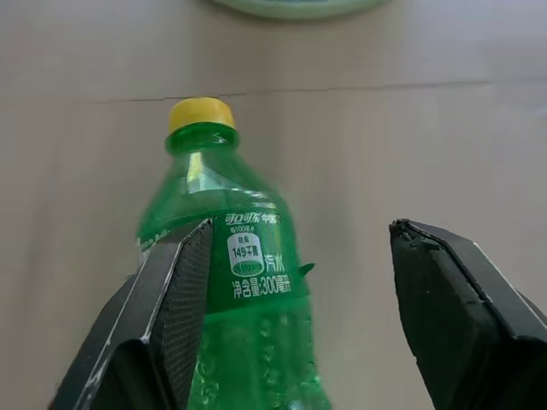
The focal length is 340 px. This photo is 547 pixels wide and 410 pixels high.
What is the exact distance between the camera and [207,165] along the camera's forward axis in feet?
0.41

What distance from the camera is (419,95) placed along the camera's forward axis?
19.1 centimetres

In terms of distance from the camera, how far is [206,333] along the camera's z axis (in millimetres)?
99

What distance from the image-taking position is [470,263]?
0.07 meters

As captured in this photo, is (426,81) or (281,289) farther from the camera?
(426,81)

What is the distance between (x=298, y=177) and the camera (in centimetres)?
16.4

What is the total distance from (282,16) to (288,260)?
0.16m

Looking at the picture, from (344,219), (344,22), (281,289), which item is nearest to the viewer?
(281,289)

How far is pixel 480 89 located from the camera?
193 mm

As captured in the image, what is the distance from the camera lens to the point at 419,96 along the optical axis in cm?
19.1

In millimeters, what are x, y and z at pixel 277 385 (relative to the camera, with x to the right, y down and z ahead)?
(2, 52, 97)

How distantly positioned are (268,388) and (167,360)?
0.147 feet

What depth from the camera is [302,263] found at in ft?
0.42

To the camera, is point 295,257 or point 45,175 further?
point 45,175

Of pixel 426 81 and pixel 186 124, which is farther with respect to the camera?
pixel 426 81

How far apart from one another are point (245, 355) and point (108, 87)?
0.17m

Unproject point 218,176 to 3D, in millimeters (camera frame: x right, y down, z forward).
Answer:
(-18, -10, 120)

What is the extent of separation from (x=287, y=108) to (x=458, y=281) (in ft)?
0.46

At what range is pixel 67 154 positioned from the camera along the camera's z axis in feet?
0.59

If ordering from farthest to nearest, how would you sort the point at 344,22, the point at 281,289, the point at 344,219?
the point at 344,22 > the point at 344,219 > the point at 281,289

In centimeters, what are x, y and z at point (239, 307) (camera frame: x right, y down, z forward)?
(-0.9, 3.0, 10.0)

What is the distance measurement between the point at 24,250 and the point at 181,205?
97mm
